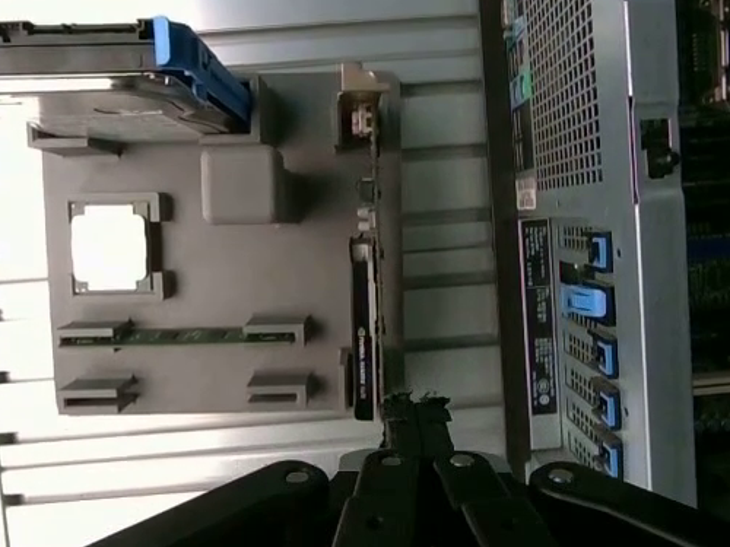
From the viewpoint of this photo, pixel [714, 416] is 34.5cm away.
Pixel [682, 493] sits 19.7cm from the camera.
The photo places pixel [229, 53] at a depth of 35.0cm.
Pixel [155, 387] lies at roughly 36.4cm from the camera.
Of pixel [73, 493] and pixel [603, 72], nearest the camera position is pixel [603, 72].
